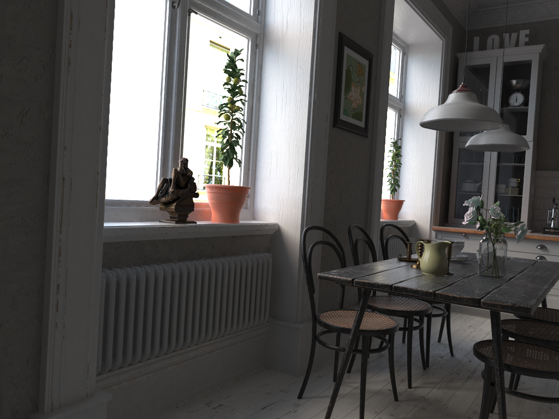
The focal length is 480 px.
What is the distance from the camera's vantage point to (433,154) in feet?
16.4

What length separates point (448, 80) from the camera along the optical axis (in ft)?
16.8

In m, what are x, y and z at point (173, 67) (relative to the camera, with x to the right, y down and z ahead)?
(-0.66, -0.73, 2.49)

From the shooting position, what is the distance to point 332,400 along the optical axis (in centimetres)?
224

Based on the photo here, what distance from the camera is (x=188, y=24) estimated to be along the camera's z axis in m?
2.57

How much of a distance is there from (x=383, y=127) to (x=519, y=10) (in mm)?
2799

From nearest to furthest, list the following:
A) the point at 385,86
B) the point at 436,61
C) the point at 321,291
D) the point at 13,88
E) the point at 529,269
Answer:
the point at 13,88
the point at 529,269
the point at 321,291
the point at 385,86
the point at 436,61

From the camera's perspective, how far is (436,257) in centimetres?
236

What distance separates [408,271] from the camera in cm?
244

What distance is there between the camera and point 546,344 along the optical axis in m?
2.37

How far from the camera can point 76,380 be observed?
1677 mm

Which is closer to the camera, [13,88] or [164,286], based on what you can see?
[13,88]

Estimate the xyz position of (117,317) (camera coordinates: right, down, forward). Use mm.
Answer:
(-759, 447, 2003)

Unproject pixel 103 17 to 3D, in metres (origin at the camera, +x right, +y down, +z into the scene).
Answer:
(-0.68, -0.66, 1.67)

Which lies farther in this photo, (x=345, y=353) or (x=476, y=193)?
(x=476, y=193)

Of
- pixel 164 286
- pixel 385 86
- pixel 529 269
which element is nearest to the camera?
pixel 164 286

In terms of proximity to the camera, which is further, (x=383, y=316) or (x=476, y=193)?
(x=476, y=193)

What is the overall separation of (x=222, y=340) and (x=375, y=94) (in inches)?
84.3

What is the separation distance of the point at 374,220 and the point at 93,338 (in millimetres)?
2440

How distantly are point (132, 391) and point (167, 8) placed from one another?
73.5 inches

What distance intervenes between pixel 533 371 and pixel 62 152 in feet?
6.29

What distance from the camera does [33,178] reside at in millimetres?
1534

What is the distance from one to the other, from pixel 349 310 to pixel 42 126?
6.06 ft
